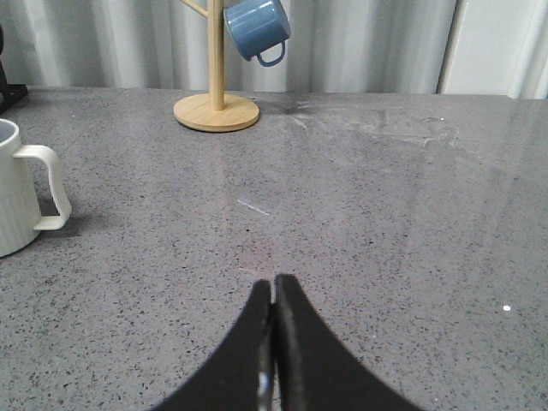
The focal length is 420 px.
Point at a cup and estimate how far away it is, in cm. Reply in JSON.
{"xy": [21, 218], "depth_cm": 35.0}
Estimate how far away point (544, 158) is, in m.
0.54
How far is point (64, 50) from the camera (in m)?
0.71
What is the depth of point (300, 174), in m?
0.49
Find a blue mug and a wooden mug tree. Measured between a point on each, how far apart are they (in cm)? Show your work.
Blue mug: pixel (258, 25), depth: about 52.7 cm
Wooden mug tree: pixel (217, 111), depth: about 61.6 cm
Gap in the image plane: about 10.8 cm
Depth gap = 61.6 - 52.7 = 8.9 cm
Total distance = sqrt(gap in the image plane^2 + depth gap^2) = sqrt(10.8^2 + 8.9^2) = 14.0 cm
